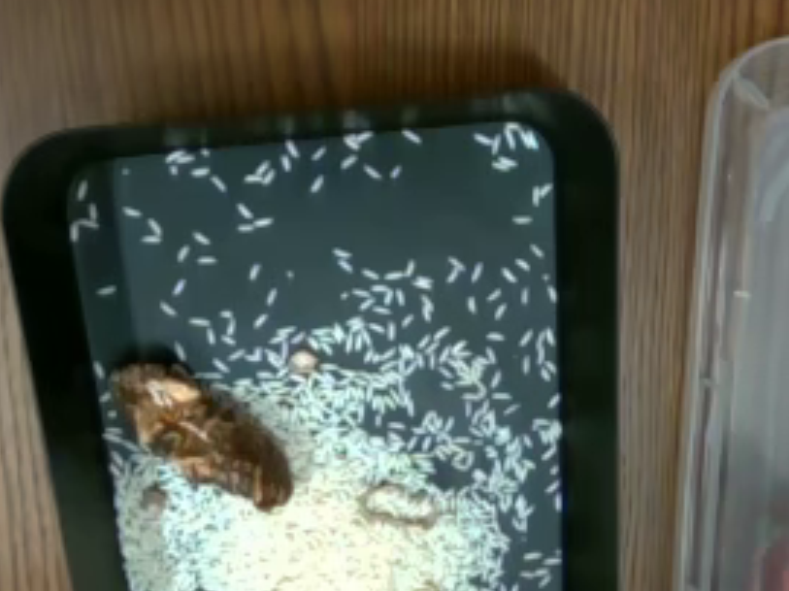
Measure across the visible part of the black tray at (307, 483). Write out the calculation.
Real size ≈ 20.5 cm
Opposite edges: (60, 505), (614, 458)
Apparent size = sqrt((614 - 60)^2 + (505 - 458)^2) = 556 px
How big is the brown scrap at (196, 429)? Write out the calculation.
Real size ≈ 7.4 cm
Opposite edges: (118, 372), (287, 496)
Apparent size = sqrt((287 - 118)^2 + (496 - 372)^2) = 210 px
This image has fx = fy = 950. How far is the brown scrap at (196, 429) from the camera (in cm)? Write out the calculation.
Distance = focal length * real size / apparent size = 950 * 7.4 / 210 = 33.5 cm
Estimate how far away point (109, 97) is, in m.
0.308
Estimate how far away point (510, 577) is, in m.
0.366
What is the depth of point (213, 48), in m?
0.305
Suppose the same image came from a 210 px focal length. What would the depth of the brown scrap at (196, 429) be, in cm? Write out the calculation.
Distance = focal length * real size / apparent size = 210 * 7.4 / 210 = 7.4 cm
